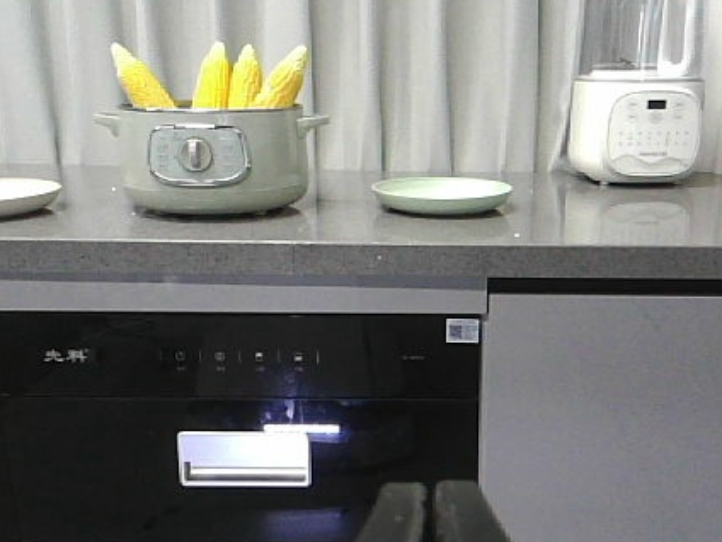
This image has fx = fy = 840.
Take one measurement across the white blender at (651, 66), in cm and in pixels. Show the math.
Actual size: about 21.5 cm
Opposite edges: (578, 63), (701, 69)
Size in the image = sqrt((701 - 578)^2 + (69 - 63)^2) = 123 px
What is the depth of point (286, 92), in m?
1.11
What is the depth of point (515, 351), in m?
1.02
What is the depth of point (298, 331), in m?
1.04
